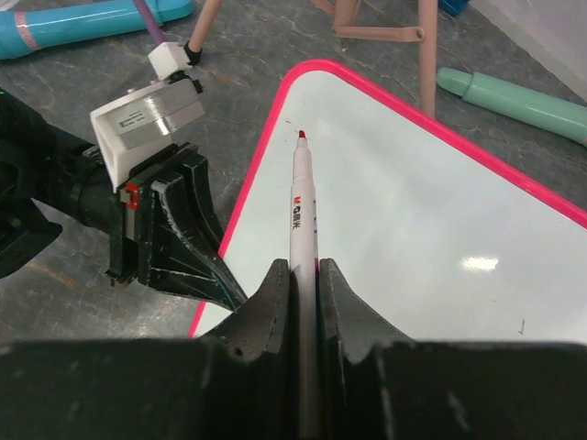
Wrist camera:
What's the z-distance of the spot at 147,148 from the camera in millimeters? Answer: 256
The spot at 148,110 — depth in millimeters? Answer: 215
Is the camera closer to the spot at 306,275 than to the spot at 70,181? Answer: yes
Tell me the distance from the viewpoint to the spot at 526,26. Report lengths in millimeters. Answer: 450
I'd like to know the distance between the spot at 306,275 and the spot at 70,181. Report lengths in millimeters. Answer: 212
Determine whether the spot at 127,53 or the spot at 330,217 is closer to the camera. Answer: spot at 330,217
